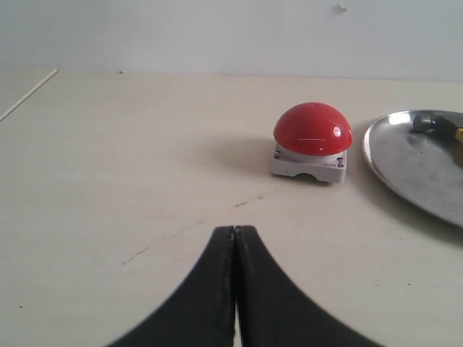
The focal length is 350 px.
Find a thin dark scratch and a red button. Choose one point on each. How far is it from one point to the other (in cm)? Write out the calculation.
Thin dark scratch: pixel (135, 255), depth ≈ 32.2 cm
Red button: pixel (312, 129), depth ≈ 34.8 cm
Difference across the image ≈ 20.2 cm
Depth difference = 34.8 - 32.2 = 2.6 cm
Distance = √(difference across the image² + depth difference²) = √(20.2² + 2.6²) = 20.4 cm
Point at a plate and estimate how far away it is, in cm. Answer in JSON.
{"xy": [412, 163], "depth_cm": 43.4}
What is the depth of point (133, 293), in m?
0.291
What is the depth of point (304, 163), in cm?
37.1
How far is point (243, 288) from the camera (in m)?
0.084
